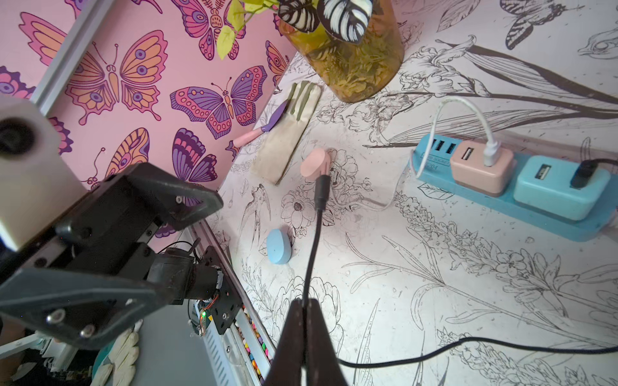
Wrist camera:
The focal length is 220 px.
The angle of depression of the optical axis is 45°.
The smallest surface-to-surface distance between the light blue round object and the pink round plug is 9.8 cm.
